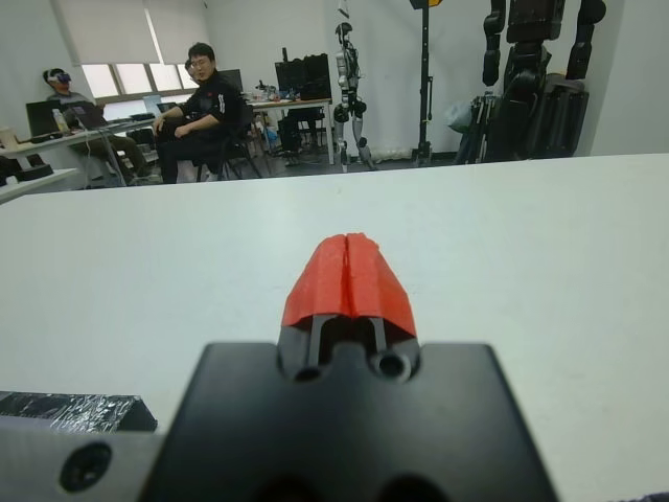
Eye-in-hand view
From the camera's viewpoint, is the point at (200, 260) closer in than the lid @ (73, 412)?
Nope.
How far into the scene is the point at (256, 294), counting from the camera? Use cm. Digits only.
28.2
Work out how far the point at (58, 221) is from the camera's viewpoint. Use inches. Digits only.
20.6
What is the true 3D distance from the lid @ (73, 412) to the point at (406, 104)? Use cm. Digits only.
319.9
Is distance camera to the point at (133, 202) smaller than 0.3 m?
Nope.
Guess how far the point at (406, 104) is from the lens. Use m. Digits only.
2.843
